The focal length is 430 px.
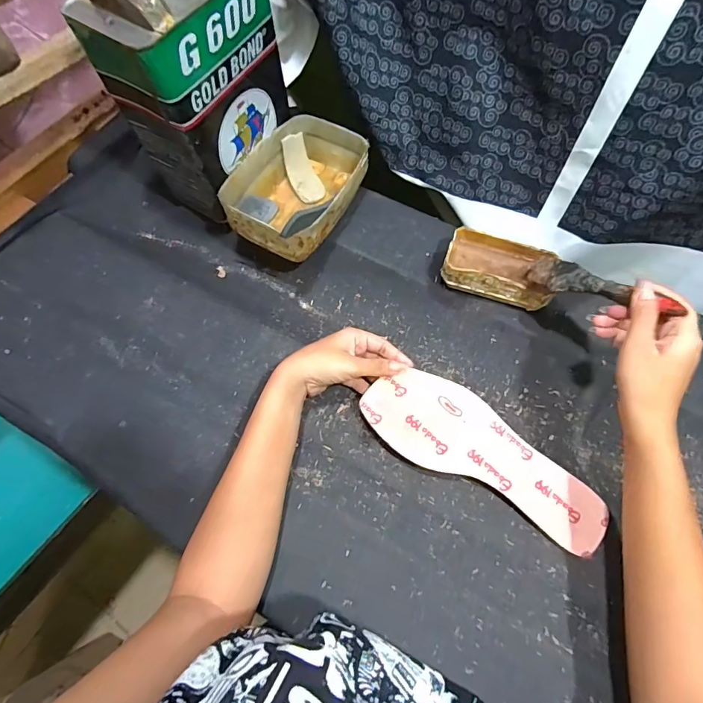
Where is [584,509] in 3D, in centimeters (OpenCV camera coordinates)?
(21.6, 14.3, 40.3)

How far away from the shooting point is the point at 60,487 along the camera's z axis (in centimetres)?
67.4

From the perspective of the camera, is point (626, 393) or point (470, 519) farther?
point (470, 519)

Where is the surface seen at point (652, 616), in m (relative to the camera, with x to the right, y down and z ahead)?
(0.211, 0.182, 0.310)

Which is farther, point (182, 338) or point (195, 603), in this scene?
point (182, 338)

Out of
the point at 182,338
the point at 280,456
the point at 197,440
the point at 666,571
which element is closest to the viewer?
the point at 666,571

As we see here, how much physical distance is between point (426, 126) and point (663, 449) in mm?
485

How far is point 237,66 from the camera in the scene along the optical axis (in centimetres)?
41.5

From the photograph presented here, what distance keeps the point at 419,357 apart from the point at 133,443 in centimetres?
31.9

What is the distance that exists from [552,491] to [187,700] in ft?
1.065

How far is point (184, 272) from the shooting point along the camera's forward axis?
0.534 meters

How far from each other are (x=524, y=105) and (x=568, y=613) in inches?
21.60

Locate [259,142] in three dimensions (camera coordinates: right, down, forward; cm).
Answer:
(-11.2, -25.7, 50.2)

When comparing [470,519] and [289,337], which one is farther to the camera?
[289,337]

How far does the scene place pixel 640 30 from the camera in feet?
1.242

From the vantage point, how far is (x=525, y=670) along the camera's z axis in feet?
1.206

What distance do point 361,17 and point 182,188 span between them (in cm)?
30.9

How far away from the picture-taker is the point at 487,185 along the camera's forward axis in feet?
1.912

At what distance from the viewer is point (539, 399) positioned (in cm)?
48.0

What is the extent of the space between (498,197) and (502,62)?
0.170 metres

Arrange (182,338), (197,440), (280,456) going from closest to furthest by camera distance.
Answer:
(280,456), (197,440), (182,338)

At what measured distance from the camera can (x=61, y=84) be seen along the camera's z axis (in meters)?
0.827

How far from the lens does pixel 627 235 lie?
1.828ft
